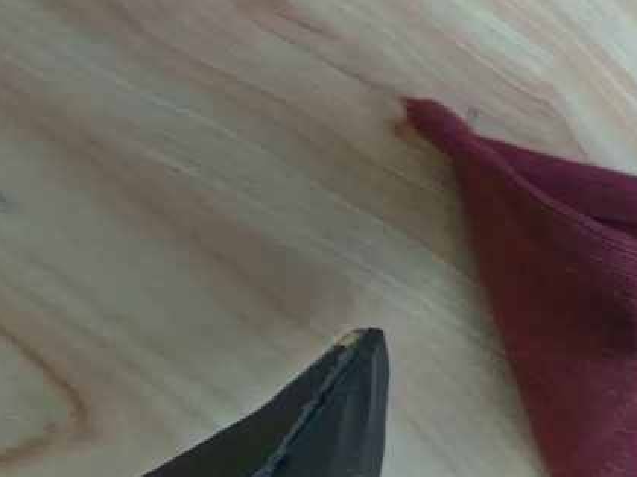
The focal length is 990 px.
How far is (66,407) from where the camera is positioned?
143 mm

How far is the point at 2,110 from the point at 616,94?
10.7 centimetres

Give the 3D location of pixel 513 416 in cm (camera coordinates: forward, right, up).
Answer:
(18.3, 3.7, -3.4)

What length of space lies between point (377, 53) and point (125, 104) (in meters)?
0.040

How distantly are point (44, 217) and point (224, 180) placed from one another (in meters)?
0.025

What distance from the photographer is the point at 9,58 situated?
0.431 ft

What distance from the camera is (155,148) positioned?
0.142 m

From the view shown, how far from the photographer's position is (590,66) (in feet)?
0.579

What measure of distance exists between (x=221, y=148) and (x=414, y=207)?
35 millimetres

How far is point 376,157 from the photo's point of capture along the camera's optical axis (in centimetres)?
15.9

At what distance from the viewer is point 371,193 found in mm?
159

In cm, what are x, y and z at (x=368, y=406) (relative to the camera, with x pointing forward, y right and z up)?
(12.9, 0.7, -2.2)

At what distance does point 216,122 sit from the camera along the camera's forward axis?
14.5 centimetres

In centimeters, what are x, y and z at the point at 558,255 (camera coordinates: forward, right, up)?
(16.7, 4.2, -0.3)

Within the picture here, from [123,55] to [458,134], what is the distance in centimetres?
5.3

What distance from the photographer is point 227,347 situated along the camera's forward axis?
153 mm

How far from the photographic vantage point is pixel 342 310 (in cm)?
16.1
